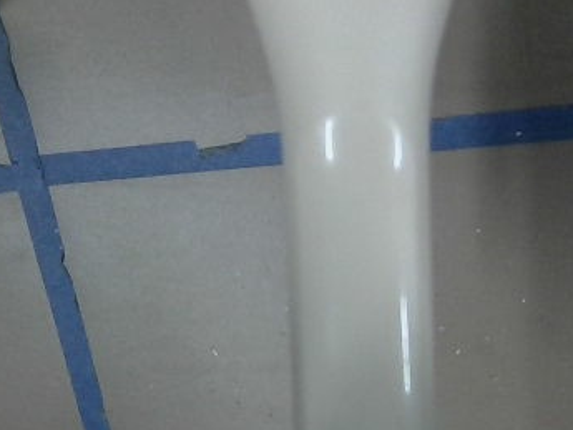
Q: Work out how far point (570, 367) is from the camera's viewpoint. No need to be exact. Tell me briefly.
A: The camera is separated from point (570, 367) by 24 cm.
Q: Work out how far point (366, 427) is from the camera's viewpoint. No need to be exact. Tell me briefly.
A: The camera is separated from point (366, 427) by 11 cm.
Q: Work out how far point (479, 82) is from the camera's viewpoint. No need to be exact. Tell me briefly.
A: The camera is separated from point (479, 82) by 22 cm.
